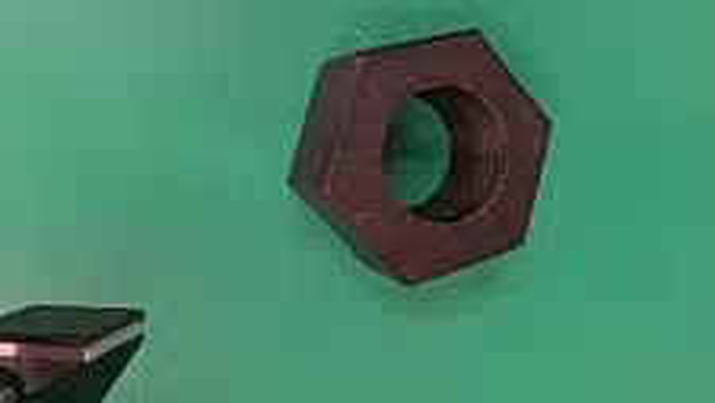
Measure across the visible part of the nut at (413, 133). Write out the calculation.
Physical span ≈ 8.5 cm
Endpoints: (385, 48), (458, 268)
Span in pixels = √((458 − 385)² + (268 − 48)²) = 232 px
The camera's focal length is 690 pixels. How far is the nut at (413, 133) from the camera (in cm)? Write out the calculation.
Depth = focal length × physical span ÷ span in pixels = 690 × 8.5 ÷ 232 = 25.3 cm
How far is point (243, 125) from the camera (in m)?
0.274
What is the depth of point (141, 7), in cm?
25.9
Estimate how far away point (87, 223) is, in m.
0.253
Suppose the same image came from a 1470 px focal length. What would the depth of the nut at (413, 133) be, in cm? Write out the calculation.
Depth = focal length × physical span ÷ span in pixels = 1470 × 8.5 ÷ 232 = 53.9 cm
